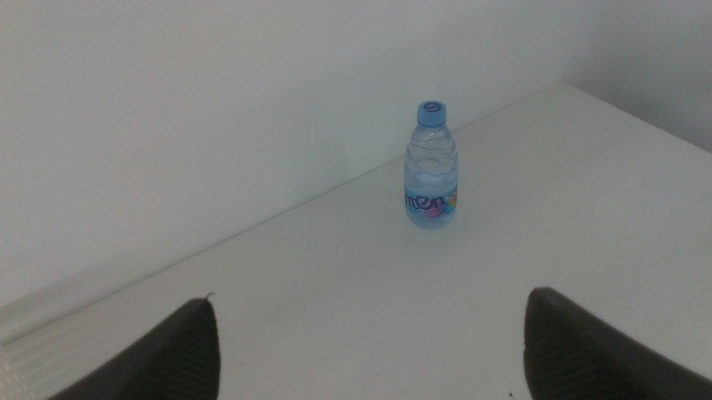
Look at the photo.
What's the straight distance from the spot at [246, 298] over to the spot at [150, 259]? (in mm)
130 millimetres
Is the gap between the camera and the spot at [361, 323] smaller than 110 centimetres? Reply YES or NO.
YES
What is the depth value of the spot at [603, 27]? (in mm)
857 millimetres
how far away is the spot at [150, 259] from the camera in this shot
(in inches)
24.1 inches
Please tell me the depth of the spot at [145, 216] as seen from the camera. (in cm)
57.4 centimetres
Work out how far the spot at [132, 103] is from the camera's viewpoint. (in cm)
49.5 centimetres
